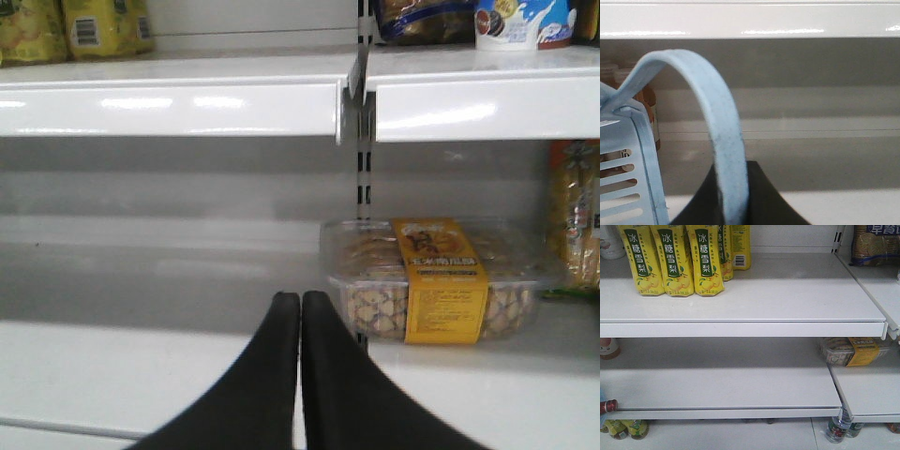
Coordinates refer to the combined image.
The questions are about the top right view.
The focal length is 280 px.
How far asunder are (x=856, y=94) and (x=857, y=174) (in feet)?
0.646

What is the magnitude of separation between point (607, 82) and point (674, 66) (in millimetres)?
435

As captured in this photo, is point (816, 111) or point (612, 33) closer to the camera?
point (612, 33)

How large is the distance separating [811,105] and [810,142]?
0.083m

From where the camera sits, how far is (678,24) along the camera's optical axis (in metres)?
0.229

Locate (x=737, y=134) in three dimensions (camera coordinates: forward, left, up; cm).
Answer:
(8.8, 0.4, -0.7)

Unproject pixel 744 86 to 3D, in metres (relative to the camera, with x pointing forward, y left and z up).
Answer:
(0.625, 0.012, 0.058)

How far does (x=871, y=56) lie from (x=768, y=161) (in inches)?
12.58

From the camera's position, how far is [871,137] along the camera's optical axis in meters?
0.694

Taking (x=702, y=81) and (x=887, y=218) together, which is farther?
(x=887, y=218)

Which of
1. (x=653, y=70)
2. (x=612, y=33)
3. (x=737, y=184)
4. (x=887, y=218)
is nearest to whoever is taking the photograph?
(x=737, y=184)

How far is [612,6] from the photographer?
0.219 meters

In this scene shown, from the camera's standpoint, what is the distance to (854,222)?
0.420 m

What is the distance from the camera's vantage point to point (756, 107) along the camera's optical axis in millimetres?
645

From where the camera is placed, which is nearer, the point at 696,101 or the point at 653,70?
the point at 653,70

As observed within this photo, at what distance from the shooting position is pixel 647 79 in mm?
125

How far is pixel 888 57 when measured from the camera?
2.061 feet

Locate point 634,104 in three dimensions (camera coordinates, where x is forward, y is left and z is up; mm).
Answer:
(186, 79, 5)

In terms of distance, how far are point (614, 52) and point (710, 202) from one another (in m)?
0.582

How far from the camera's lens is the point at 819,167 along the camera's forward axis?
558 mm

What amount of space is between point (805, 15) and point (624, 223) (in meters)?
0.267

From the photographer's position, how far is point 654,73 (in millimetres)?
119

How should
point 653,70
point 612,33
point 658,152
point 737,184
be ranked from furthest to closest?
point 658,152
point 612,33
point 653,70
point 737,184
